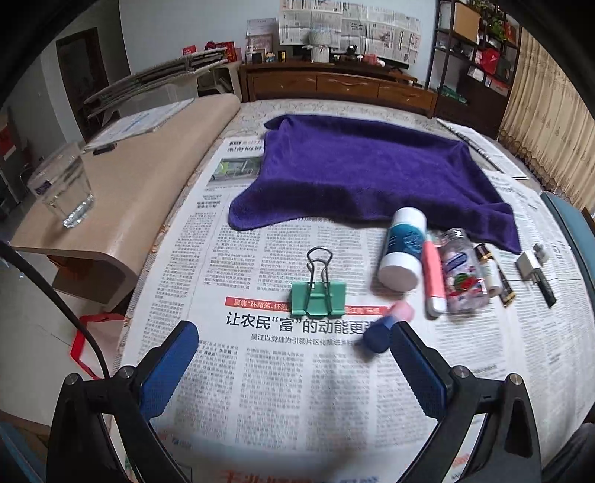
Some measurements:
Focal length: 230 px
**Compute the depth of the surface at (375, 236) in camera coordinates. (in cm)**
22.1

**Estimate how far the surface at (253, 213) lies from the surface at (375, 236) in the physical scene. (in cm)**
12.7

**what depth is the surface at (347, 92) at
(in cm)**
160.3

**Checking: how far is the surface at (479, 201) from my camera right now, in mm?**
247

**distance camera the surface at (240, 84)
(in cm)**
156.1

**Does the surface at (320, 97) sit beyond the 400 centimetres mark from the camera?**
No

